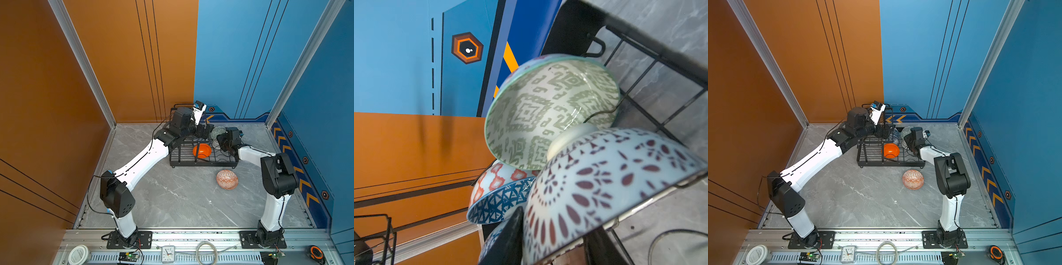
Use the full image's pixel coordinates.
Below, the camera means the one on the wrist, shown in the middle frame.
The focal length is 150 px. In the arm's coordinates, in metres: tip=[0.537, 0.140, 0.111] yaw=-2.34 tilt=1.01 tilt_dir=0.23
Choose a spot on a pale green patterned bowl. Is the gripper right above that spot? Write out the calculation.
Pale green patterned bowl: at (547, 112)
Spot straight below the gripper: (624, 182)
Gap right in the image ≈ -0.066 m
Gap up in the image ≈ 0.070 m
Image right, in the arm's axes = (cos(yaw), sin(yaw)) = (cos(-2.34), sin(-2.34)) = (-0.696, -0.718)
Image up, in the arm's axes = (-sin(yaw), cos(yaw)) = (0.718, -0.696)
Move = gap right * image right + gap up * image up = -0.066 * (-0.696, -0.718) + 0.070 * (0.718, -0.696) = (0.096, -0.001) m
New position = tip + move = (0.537, 0.140) + (0.096, -0.001) = (0.633, 0.139) m
Length of the move = sqrt(0.096^2 + (-0.001)^2) = 0.096 m
Lined up (within 0.02 m)? 0.096 >= 0.02, so no
